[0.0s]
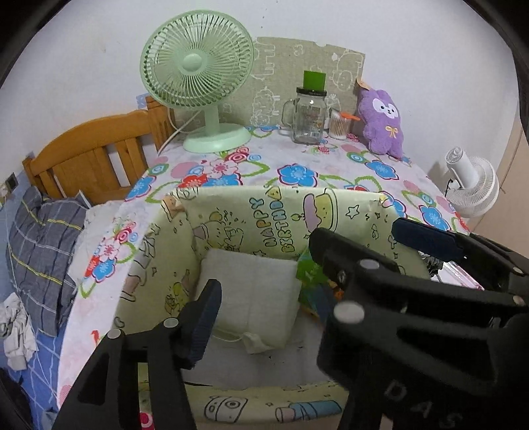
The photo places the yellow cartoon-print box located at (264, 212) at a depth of 16.9 centimeters.
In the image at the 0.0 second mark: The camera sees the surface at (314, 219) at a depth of 17.5 centimeters.
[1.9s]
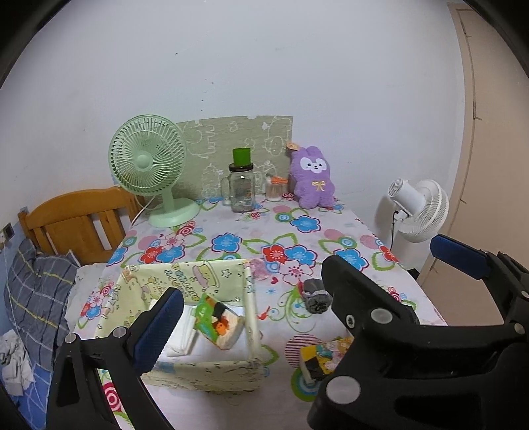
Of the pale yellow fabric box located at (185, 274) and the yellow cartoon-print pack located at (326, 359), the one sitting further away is the pale yellow fabric box.
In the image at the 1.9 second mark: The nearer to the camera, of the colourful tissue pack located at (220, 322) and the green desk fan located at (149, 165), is the colourful tissue pack.
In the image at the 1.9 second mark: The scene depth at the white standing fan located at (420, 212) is 64.9 centimeters.
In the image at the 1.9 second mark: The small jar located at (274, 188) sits 65.5 centimeters from the camera.
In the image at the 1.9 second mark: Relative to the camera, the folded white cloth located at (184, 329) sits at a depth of 23.4 centimeters.
